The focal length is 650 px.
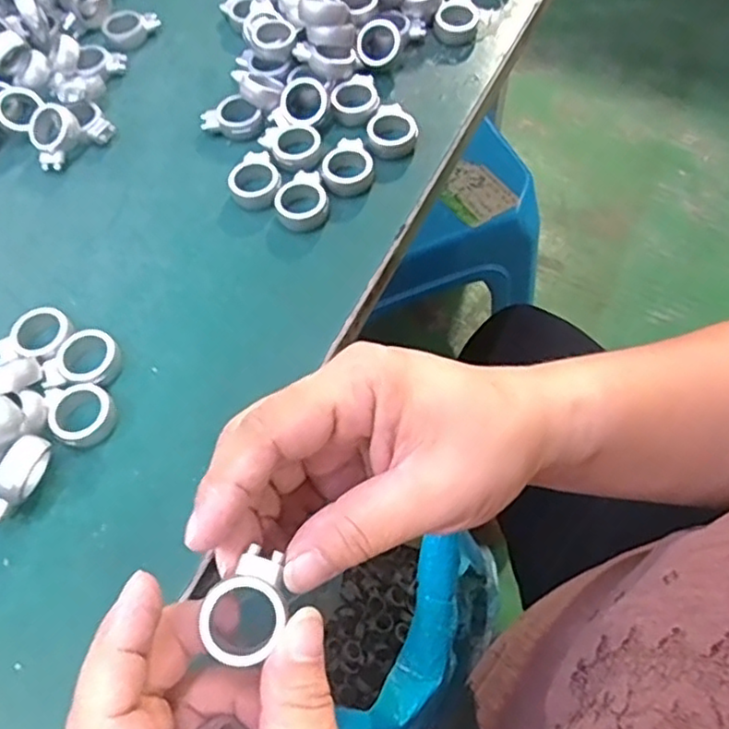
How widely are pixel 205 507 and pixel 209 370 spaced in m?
0.110

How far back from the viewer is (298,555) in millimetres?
200

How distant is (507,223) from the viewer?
639mm

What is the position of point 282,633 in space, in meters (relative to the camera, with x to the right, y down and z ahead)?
(-0.024, 0.080, 0.192)

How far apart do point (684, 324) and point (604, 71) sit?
0.615 m

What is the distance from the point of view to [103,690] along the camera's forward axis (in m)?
0.166

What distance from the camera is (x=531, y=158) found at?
1282mm

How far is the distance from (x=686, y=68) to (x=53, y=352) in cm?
153.0

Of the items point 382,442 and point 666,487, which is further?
point 666,487

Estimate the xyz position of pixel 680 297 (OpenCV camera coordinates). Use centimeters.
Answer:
(56.0, -11.9, 114.7)

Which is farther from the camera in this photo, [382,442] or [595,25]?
[595,25]

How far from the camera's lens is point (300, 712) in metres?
0.182

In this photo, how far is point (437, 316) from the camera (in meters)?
1.116

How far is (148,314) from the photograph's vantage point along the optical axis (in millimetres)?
302

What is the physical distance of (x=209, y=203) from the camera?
1.086 feet

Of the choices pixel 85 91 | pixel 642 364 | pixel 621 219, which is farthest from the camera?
pixel 621 219

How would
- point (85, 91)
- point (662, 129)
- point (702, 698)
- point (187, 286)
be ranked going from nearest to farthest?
1. point (702, 698)
2. point (187, 286)
3. point (85, 91)
4. point (662, 129)

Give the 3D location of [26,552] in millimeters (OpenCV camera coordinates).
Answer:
(-132, 73, 252)

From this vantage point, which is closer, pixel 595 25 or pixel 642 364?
pixel 642 364

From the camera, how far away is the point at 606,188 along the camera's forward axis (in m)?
1.241

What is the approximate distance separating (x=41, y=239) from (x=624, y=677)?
1.051ft

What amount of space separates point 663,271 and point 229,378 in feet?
3.532

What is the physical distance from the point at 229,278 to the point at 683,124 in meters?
1.324
